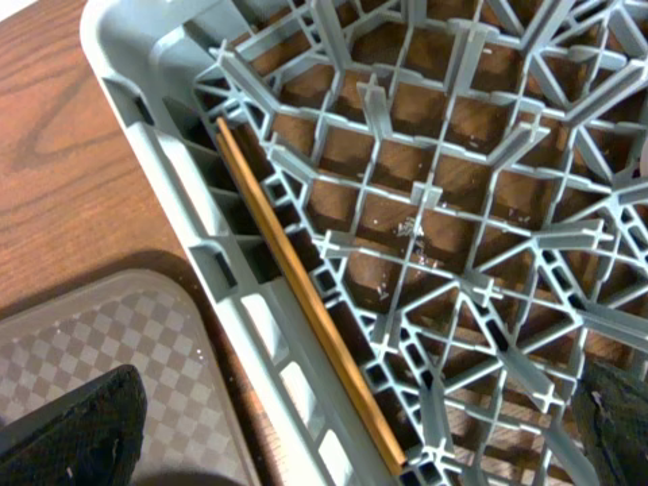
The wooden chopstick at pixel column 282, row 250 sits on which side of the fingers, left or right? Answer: Hmm, left.
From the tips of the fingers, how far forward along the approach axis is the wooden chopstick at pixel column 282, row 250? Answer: 17.5 cm or so.
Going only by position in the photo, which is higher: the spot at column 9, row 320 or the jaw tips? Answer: The spot at column 9, row 320 is higher in the photo.
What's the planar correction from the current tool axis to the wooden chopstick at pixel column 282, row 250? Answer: Move 4.5 cm left and 4.8 cm down.
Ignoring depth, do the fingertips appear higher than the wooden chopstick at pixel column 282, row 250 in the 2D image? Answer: No.
